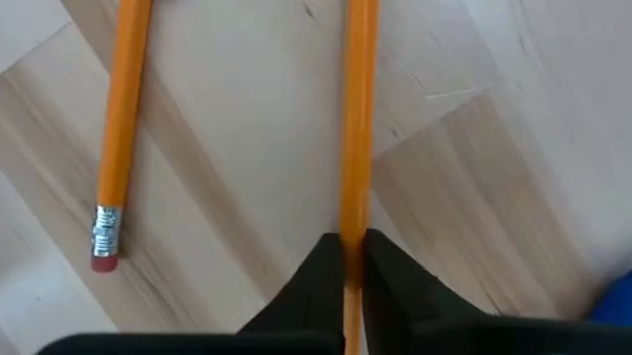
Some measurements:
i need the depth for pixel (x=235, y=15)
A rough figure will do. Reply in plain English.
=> Relative to the camera, pixel (x=235, y=15) sits at a depth of 9 cm.
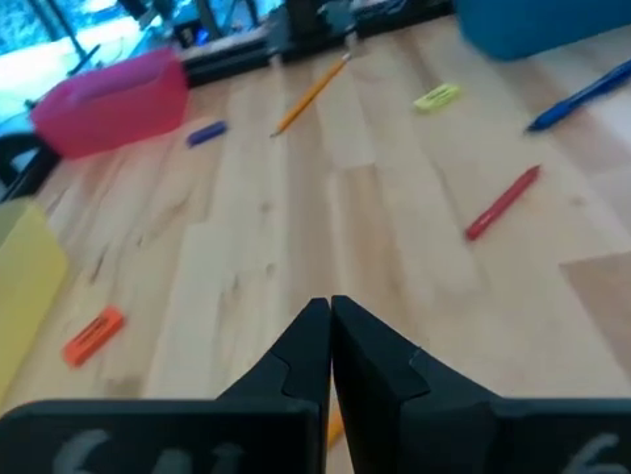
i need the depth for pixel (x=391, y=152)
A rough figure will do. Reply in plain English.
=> Relative to the camera, pixel (x=391, y=152) sits at a depth of 39 cm.
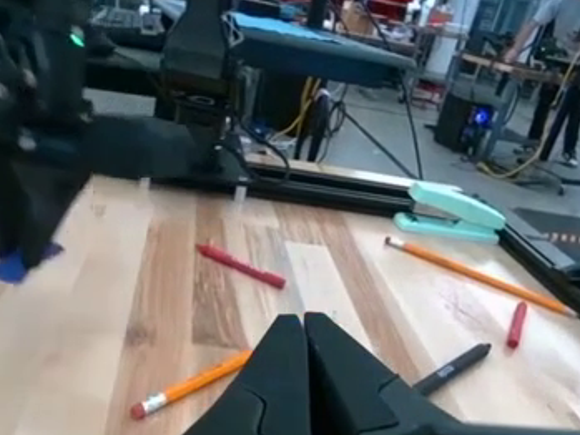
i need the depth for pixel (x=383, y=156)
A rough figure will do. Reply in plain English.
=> Relative to the camera, pixel (x=383, y=156) sits at a depth of 382 cm.
